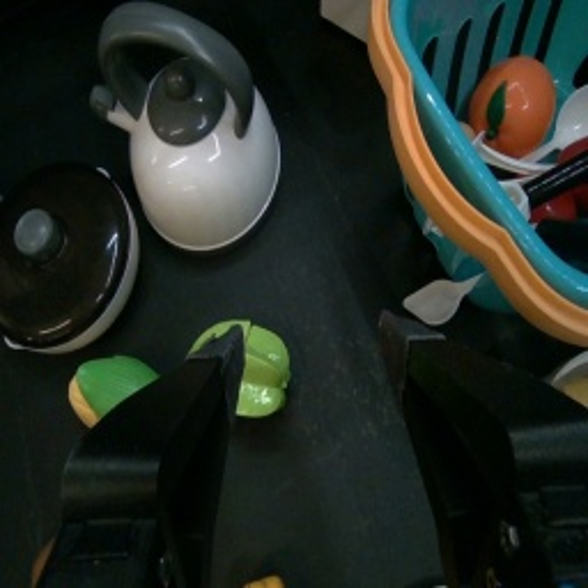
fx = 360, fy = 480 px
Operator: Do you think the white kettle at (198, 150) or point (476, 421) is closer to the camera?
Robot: point (476, 421)
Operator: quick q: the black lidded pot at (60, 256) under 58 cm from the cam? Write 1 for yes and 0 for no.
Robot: 1
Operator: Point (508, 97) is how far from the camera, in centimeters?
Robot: approximately 26.0 cm
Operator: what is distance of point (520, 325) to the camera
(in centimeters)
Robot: approximately 27.3 cm
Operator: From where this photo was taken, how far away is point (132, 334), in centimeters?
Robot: approximately 28.6 cm
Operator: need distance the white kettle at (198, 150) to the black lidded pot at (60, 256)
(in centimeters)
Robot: approximately 11.7 cm
